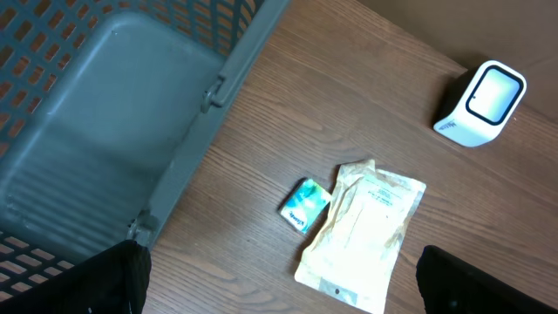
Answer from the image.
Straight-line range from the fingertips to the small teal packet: 349 mm.
